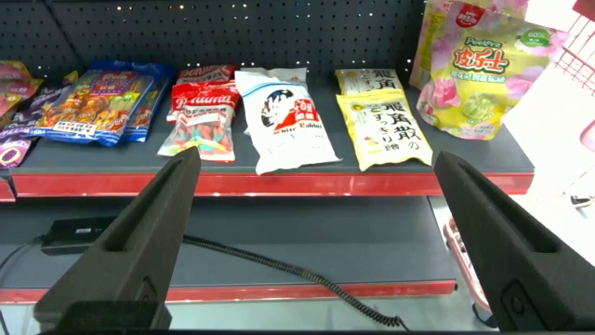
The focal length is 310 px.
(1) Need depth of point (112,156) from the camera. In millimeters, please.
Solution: Roughly 492 millimeters
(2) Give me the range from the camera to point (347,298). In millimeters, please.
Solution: Roughly 709 millimeters
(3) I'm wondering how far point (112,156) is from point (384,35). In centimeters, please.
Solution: Roughly 53.6 centimeters
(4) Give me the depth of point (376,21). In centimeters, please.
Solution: Roughly 57.6 centimeters
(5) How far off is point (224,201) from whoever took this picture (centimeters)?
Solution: Roughly 89.3 centimeters
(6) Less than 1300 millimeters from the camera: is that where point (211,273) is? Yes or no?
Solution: Yes
